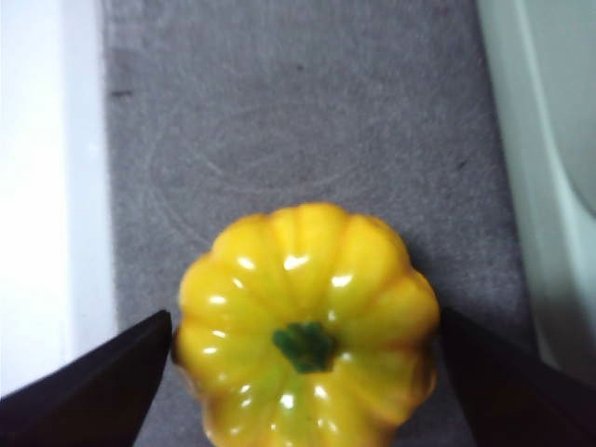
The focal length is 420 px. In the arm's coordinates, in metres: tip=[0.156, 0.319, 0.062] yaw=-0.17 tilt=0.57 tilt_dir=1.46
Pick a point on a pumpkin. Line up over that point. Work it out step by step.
Pumpkin: at (317, 270)
Going straight down, the gripper lands at: (308, 323)
Error right in the picture: about 0.003 m
Error up in the picture: about 0.015 m
Picture right, in the arm's axes = (cos(yaw), sin(yaw)) = (cos(-0.17), sin(-0.17)) = (0.986, -0.169)
Picture up, in the arm's axes = (-sin(yaw), cos(yaw)) = (0.169, 0.986)
Move = error right * picture right + error up * picture up = 0.003 * (0.986, -0.169) + 0.015 * (0.169, 0.986) = (0.005, 0.014) m
New position = tip + move = (0.156, 0.319) + (0.005, 0.014) = (0.161, 0.333) m
Length of the move = sqrt(0.005^2 + 0.014^2) = 0.015 m
Lined up before moving (within 0.02 m)? 0.015 < 0.02, so yes
